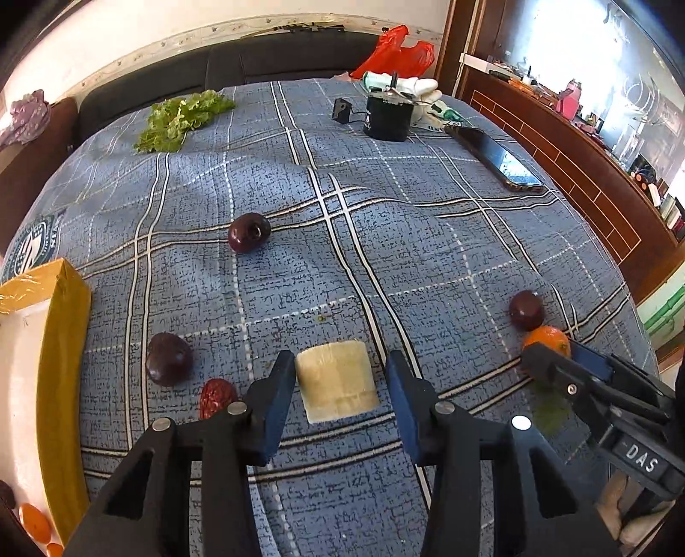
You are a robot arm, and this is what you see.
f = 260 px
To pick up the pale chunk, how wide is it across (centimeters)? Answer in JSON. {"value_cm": 3.1}
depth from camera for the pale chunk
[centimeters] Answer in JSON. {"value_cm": 9.7}
